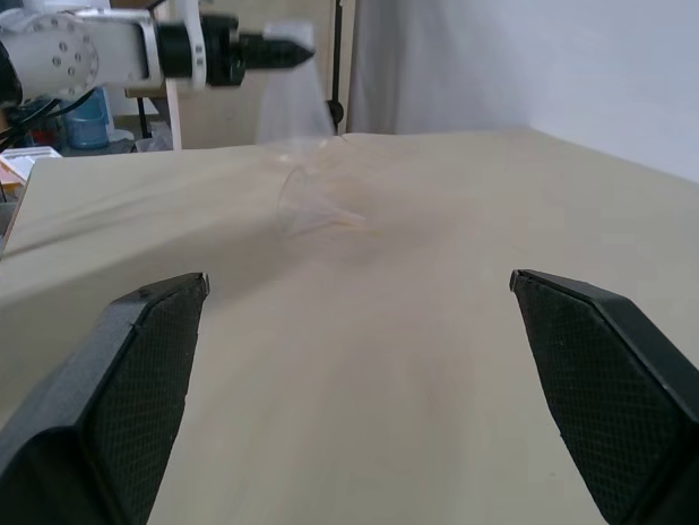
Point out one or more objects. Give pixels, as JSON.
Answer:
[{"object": "clear funnel", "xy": [310, 195]}]

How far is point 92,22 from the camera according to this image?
0.32 metres

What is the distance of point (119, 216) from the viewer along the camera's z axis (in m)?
0.41

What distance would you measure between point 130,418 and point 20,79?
32.7 centimetres

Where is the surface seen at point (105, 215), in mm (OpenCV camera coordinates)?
(-231, -45, 415)

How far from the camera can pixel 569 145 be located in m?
0.77

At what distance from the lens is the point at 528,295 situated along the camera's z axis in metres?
0.10

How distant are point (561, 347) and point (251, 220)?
36.4 centimetres

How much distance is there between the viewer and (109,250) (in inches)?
14.11

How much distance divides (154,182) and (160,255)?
0.17 metres

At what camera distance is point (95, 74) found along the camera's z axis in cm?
32.4

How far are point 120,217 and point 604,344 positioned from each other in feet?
1.41

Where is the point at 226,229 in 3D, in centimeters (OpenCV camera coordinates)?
(-11.0, -3.0, 39.9)

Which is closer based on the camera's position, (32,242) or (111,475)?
(111,475)

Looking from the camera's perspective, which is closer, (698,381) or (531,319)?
(698,381)

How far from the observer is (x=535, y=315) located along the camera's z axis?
0.310 feet

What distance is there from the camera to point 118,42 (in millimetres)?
329

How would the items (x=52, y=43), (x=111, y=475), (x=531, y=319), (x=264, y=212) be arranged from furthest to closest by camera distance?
(x=264, y=212)
(x=52, y=43)
(x=531, y=319)
(x=111, y=475)
